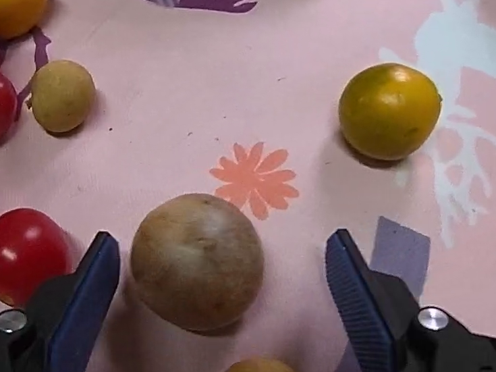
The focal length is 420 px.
In standard image coordinates, where y grows downward, which of the brown round fruit @ <197, 254> or the small yellow fruit @ <62, 86> has the smaller y value?
the small yellow fruit
A mislabeled point sits on the small yellow fruit @ <62, 86> although it was supposed to mark the brown round fruit @ <197, 254>. Is the mistake an offset to the left or right?
left
If the small yellow fruit @ <62, 86> were pushed to the left in the image, would it end up nearer the photo's centre?
no
In Hebrew reading order, which of the brown round fruit @ <197, 254> or the red tomato @ <21, 248> would be read last?
the red tomato
